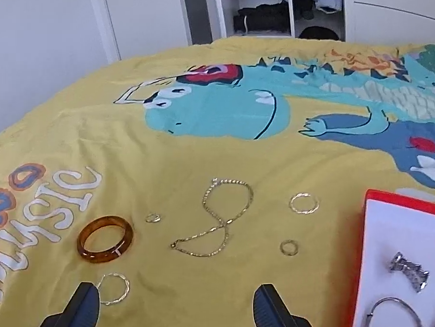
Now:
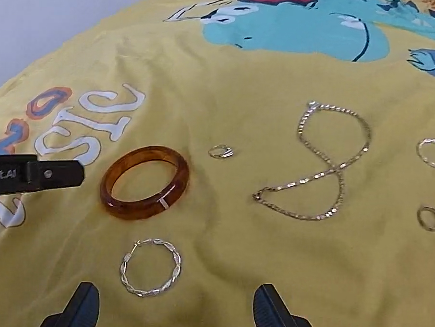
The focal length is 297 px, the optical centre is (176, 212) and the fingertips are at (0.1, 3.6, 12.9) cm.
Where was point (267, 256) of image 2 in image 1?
[178, 278]
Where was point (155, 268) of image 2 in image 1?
[115, 289]
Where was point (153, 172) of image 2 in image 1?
[110, 233]
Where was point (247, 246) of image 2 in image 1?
[166, 274]
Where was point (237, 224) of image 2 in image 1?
[161, 262]
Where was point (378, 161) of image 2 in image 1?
[256, 214]
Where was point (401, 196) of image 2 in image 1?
[269, 236]
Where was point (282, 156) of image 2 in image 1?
[191, 219]
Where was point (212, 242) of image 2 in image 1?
[147, 273]
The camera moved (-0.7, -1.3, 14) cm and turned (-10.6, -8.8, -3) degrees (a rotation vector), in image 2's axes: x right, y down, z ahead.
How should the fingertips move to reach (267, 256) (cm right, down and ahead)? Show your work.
Same point in image 1: (178, 278)
Lens distortion: too large to triangulate
Estimated depth ≈ 17.1 cm
Right of the camera ≈ 5.5 cm
Down from the camera ≈ 2.6 cm
From the fingertips = (right, down, depth) - fingertips = (5.5, 2.6, 17.1) - (0.1, 3.6, 12.9) = (5.4, -1.0, 4.2) cm
Between the fingers? no
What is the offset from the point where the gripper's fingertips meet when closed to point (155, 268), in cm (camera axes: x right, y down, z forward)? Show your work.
Same point in image 1: (115, 289)
Lens distortion: too large to triangulate
Estimated depth ≈ 18.4 cm
Right of the camera = (x - centre x) × depth / focal length = (155 - 176) × 18.4 / 297 = -1.3 cm
Down from the camera = (y - centre y) × depth / focal length = (268 - 212) × 18.4 / 297 = 3.5 cm
From the fingertips = (right, down, depth) - fingertips = (-1.3, 3.5, 18.4) - (0.1, 3.6, 12.9) = (-1.4, -0.1, 5.5) cm
Between the fingers? no
